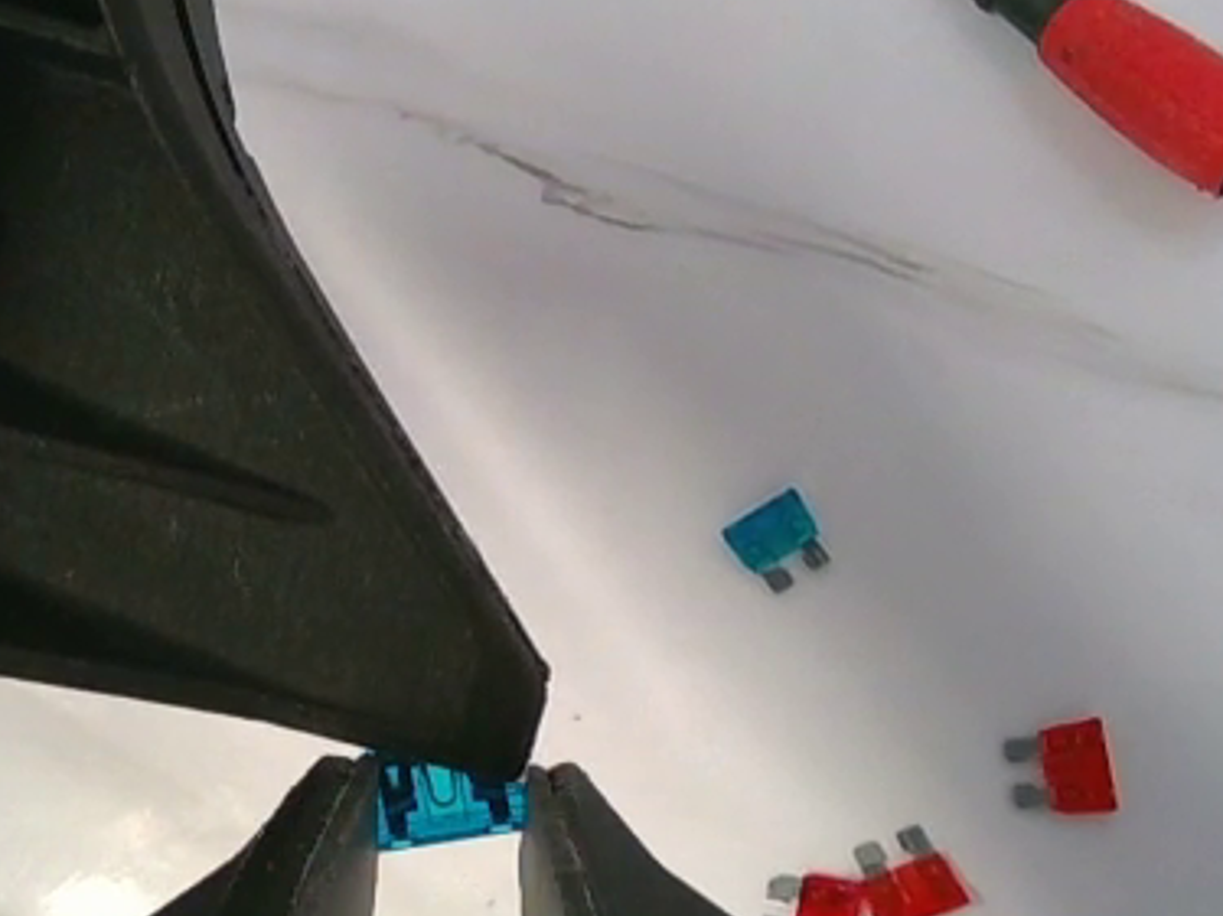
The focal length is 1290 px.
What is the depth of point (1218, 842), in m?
0.25
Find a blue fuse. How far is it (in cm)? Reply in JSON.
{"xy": [777, 536], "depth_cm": 28.3}
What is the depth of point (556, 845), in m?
0.11
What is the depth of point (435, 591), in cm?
14.0
